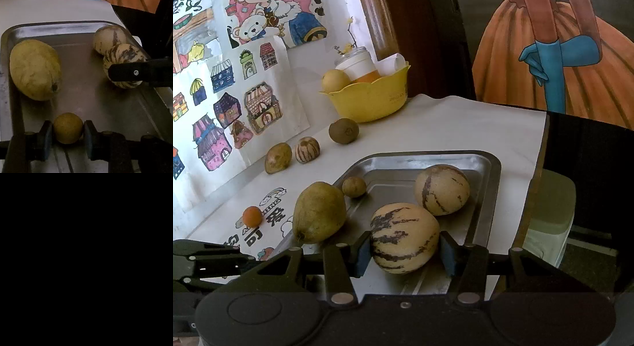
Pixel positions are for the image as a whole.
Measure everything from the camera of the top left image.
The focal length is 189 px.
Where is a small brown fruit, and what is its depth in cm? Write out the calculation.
Pixel: (68, 128)
Edges: (66, 112), (69, 144)
Size in pixels = sqrt((69 - 66)^2 + (144 - 112)^2) = 32 px
Physical size: about 2.6 cm
Distance from the camera = focal length * physical size / size in pixels = 189 * 2.6 / 32 = 15.4 cm
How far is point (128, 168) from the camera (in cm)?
6.7
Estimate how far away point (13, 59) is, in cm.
18.0
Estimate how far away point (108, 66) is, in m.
0.20
